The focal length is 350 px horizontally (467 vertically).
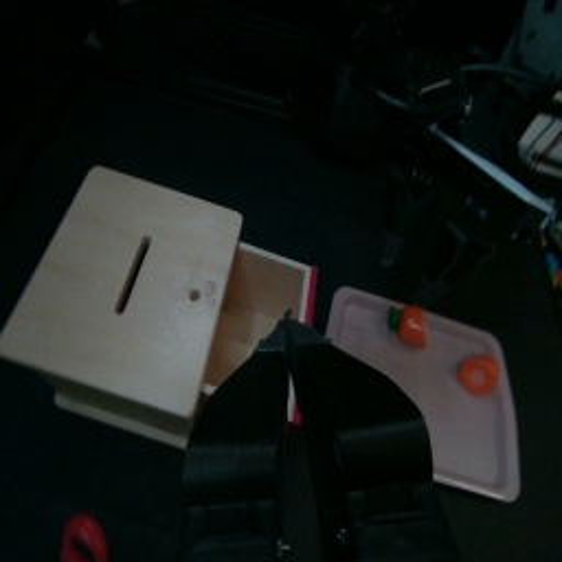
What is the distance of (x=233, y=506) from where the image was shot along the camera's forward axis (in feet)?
0.23

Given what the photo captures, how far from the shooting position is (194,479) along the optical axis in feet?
0.23

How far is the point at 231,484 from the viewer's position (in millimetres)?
70

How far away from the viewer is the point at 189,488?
70 millimetres

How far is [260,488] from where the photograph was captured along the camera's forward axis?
7.0 centimetres

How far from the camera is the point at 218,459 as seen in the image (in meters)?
0.07

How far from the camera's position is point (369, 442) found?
2.82 inches

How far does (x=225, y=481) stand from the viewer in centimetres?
7.0
